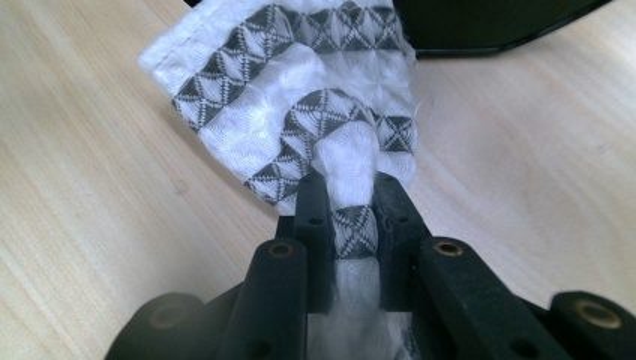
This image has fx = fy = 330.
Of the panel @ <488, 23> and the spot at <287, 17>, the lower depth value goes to the spot at <287, 17>.
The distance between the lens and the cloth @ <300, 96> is 8.7 cm.
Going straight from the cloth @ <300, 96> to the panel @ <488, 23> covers 9.1 cm.
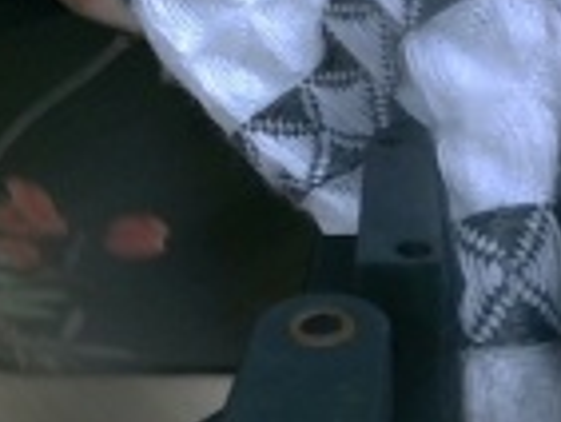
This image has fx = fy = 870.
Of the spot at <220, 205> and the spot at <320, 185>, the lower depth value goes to the spot at <320, 185>.
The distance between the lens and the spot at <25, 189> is 21.9 cm.
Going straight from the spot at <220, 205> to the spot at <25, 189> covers 4.6 cm.
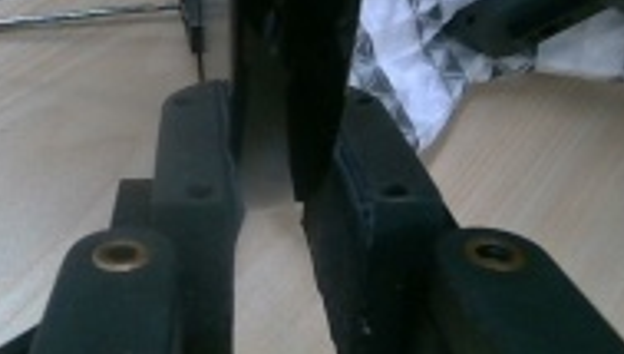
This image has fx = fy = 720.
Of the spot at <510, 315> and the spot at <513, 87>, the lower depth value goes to the spot at <510, 315>.
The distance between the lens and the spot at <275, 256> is 19.9 cm.
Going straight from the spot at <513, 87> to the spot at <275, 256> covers 10.7 cm.
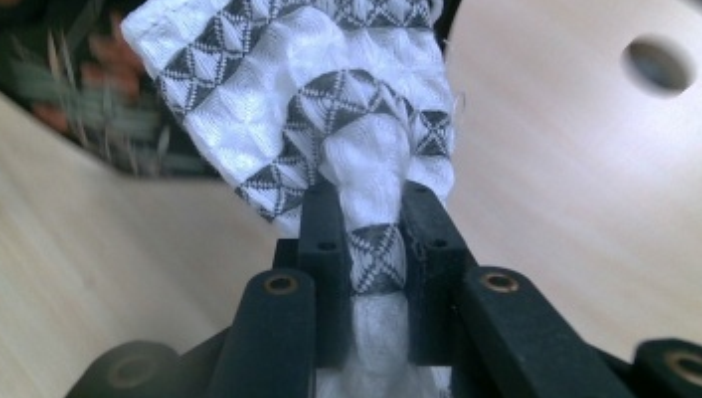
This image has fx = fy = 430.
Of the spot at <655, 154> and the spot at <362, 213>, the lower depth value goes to the spot at <362, 213>.
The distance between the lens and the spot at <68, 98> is 17.0 cm.
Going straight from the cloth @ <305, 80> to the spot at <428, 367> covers 6.5 cm.
